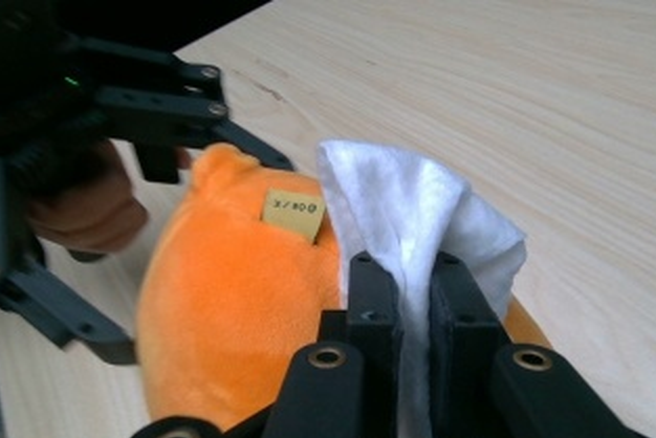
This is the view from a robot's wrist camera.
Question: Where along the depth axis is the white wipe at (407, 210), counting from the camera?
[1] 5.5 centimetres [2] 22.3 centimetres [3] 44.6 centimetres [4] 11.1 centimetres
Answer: [4]

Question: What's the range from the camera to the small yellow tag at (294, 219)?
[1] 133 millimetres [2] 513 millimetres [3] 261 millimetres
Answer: [1]

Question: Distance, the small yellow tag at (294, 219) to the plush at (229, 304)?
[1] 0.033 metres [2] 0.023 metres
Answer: [1]

